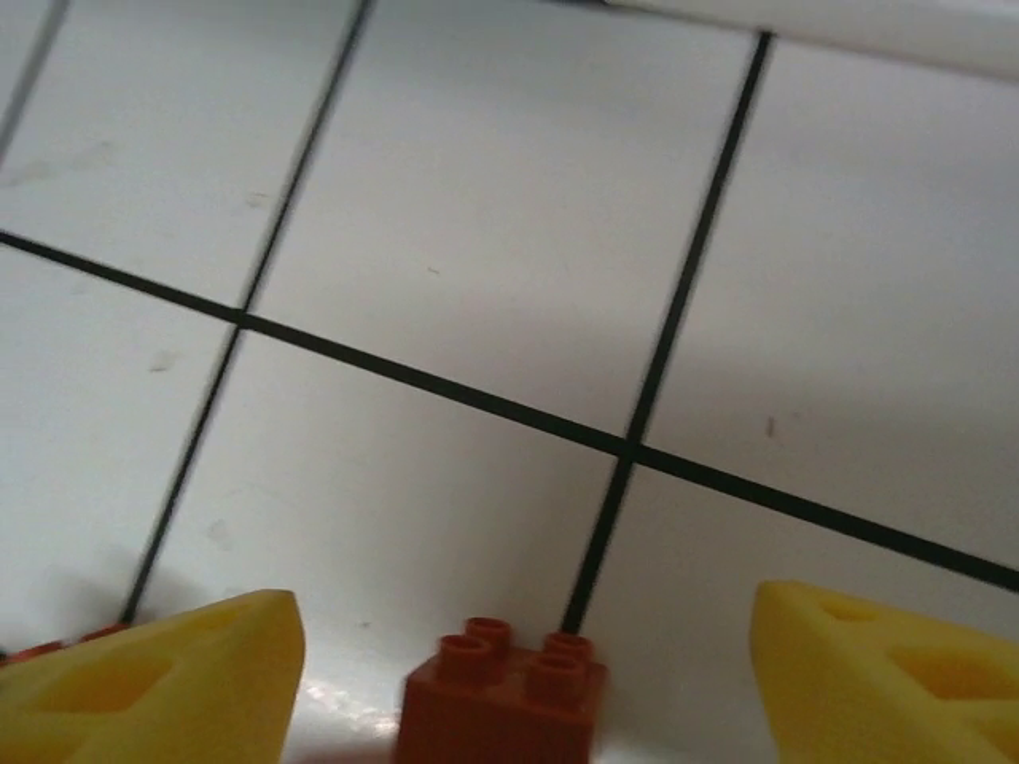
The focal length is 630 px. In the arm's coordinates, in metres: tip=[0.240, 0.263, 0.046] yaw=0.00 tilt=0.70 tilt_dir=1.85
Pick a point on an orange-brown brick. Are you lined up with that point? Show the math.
Orange-brown brick: at (505, 701)
Spot straight below the gripper: (562, 591)
Offset right in the picture ≈ -0.005 m
Offset up in the picture ≈ -0.013 m
Picture right, in the arm's axes = (cos(yaw), sin(yaw)) = (cos(0.00), sin(0.00)) = (1.000, 0.000)
Picture up, in the arm's axes = (-sin(yaw), cos(yaw)) = (0.000, 1.000)
Move = offset right · picture right + offset up · picture up = -0.005 · (1.000, 0.000) + (-0.013) · (0.000, 1.000) = (-0.005, -0.013) m
Target = tip + move = (0.240, 0.263) + (-0.005, -0.013) = (0.235, 0.250) m
Length of the move = √((-0.005)² + (-0.013)²) = 0.014 m
Lined up (within 0.02 m)? 0.014 < 0.02, so yes
